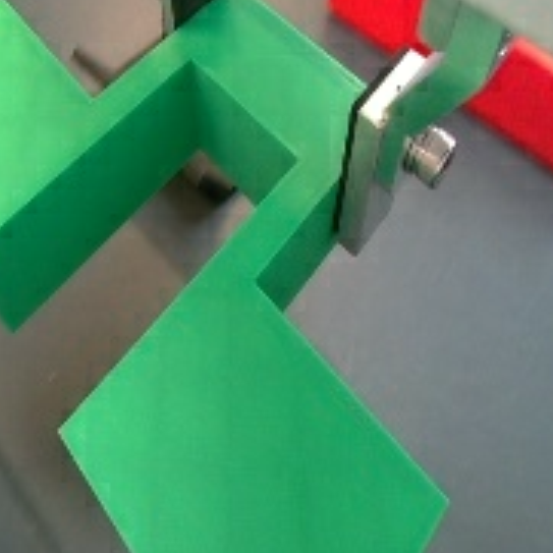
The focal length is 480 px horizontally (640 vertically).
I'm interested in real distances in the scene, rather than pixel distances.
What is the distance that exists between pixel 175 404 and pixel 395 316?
0.678 feet

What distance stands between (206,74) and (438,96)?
2.88 inches

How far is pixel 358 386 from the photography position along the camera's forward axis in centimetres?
26.9

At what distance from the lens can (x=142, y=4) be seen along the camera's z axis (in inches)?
15.28

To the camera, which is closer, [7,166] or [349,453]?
[349,453]

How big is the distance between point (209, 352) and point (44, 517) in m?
0.161

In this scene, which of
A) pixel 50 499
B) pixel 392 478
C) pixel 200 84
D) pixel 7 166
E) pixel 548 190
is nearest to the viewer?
pixel 392 478

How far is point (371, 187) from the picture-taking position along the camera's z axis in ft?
0.409

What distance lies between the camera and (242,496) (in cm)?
10.0

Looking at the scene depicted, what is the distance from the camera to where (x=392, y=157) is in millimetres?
119

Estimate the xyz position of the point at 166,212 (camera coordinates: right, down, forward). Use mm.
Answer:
(-71, -31, 302)

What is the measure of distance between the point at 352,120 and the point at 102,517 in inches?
7.31

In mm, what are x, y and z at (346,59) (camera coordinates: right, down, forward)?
(58, -134, 388)

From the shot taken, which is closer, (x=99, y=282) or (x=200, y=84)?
(x=200, y=84)

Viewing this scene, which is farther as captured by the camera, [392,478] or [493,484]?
[493,484]

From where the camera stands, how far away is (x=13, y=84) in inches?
5.50

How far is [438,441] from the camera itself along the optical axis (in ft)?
0.858

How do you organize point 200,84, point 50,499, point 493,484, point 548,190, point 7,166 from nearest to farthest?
1. point 7,166
2. point 200,84
3. point 50,499
4. point 493,484
5. point 548,190

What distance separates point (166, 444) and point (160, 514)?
0.011 meters

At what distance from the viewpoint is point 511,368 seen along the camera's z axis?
28.6 cm

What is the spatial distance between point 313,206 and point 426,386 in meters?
0.174

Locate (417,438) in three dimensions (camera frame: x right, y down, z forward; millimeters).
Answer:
(74, 64, 261)

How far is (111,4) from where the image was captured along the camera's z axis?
1.258 feet
